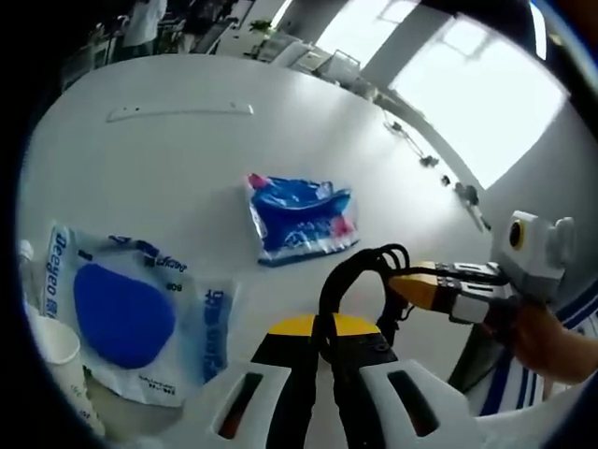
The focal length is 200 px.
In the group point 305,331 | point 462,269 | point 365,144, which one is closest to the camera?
point 305,331

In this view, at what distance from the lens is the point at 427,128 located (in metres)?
1.760

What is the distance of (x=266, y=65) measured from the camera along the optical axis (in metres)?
0.603

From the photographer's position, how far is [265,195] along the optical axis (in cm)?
17.9

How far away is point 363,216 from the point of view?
0.992 feet

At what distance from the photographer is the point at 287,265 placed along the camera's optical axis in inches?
7.64

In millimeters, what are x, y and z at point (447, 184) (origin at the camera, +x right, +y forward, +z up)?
(656, 838, 235)

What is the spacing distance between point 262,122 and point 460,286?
0.382 meters

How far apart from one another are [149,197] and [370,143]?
54.2cm

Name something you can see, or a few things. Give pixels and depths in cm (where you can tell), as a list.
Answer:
- large white table [187, 168]: 19.1 cm
- black cable [360, 271]
- paper cup [51, 346]
- blue tissue pack [301, 217]: 21.4 cm
- thin white strip [177, 111]: 23.0 cm

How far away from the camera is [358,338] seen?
7.7 cm

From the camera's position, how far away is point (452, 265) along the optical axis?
0.561 ft

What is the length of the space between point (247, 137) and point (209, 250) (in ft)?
0.649

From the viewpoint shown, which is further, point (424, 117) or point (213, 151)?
point (424, 117)

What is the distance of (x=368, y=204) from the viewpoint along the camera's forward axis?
1.078ft

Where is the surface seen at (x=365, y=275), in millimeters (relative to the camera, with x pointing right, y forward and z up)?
(59, 238, -55)

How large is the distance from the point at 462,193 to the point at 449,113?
1.409 meters

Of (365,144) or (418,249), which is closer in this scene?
(418,249)
